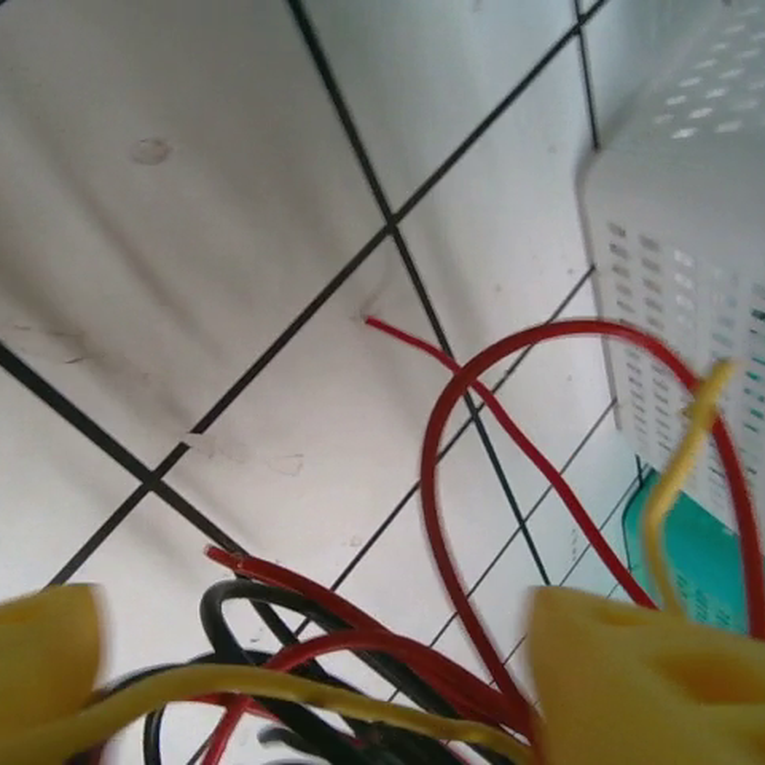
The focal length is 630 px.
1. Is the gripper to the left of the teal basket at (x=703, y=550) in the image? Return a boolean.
True
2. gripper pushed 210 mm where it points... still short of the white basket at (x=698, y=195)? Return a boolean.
False
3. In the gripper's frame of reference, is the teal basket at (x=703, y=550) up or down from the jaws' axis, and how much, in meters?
In the end effector's frame, the vertical correction needed to align with the teal basket at (x=703, y=550) is 0.178 m down.
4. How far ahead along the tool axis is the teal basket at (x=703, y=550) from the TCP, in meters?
Projected onto the approach axis, the distance from the fingertips to the teal basket at (x=703, y=550) comes to 0.219 m.
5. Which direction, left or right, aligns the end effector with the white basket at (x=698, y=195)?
To bring the tool in line with the white basket at (x=698, y=195), nudge it right.
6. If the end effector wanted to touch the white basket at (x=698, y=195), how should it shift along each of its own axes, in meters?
Using the gripper's own axes, the move from the fingertips to the white basket at (x=698, y=195) is 0.121 m right, 0.039 m up and 0.131 m forward.
